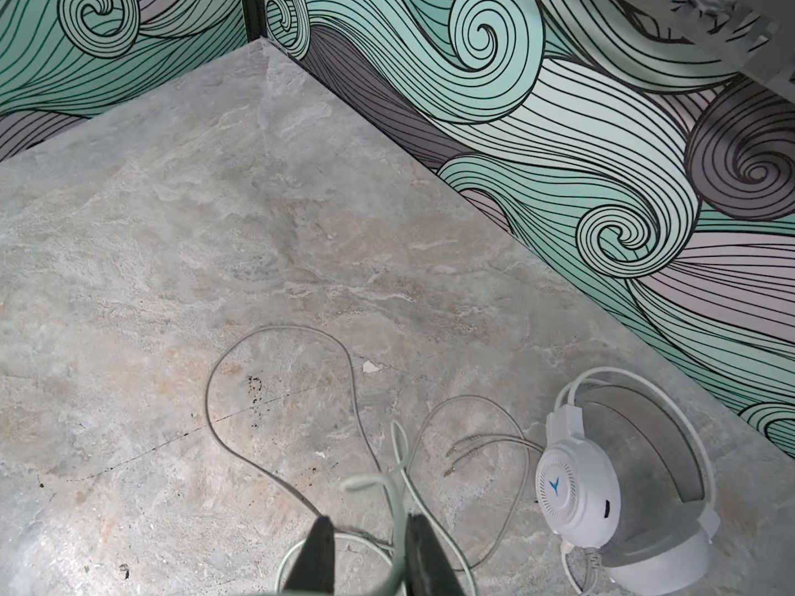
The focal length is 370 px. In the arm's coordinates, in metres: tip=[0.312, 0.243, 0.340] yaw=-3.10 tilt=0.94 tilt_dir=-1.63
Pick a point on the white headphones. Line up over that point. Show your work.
White headphones: at (655, 563)
Where the gripper would land: (321, 526)
Error right in the picture ~ 0.298 m
Error up in the picture ~ -0.030 m
Picture right, in the arm's axes = (cos(yaw), sin(yaw)) = (cos(-3.10), sin(-3.10)) = (-0.999, -0.042)
Picture up, in the arm's axes = (-sin(yaw), cos(yaw)) = (0.042, -0.999)
Move = error right * picture right + error up * picture up = 0.298 * (-0.999, -0.042) + (-0.030) * (0.042, -0.999) = (-0.299, 0.017) m
New position = tip + move = (0.312, 0.243) + (-0.299, 0.017) = (0.013, 0.260) m
Distance to move = sqrt((-0.299)**2 + 0.017**2) = 0.299 m
Lined up to begin with (within 0.02 m)? 0.299 >= 0.02, so no
